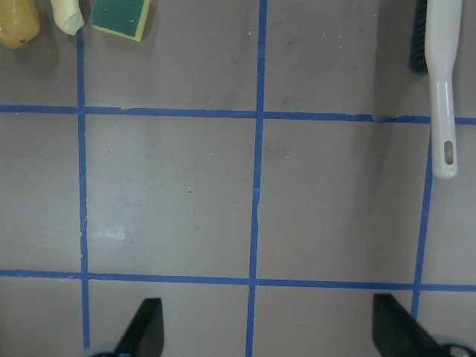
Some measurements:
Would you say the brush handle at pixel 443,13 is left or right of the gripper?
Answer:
Right, judging by the image.
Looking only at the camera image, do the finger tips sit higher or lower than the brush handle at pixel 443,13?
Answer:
The finger tips are lower in the camera image.
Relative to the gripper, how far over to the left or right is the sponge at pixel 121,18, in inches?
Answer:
Best guess: 6.5 inches to the left.
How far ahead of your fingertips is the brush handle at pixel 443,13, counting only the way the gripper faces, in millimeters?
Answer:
Approx. 268 millimeters.
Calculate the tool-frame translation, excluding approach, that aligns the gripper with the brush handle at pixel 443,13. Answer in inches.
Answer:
It's 8.8 inches to the right and 8.9 inches up in the gripper's frame.
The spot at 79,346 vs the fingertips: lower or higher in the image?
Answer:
In the image, the spot at 79,346 appears lower than the fingertips.
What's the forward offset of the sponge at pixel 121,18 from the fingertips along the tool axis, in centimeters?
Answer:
Estimated 30.3 centimeters.
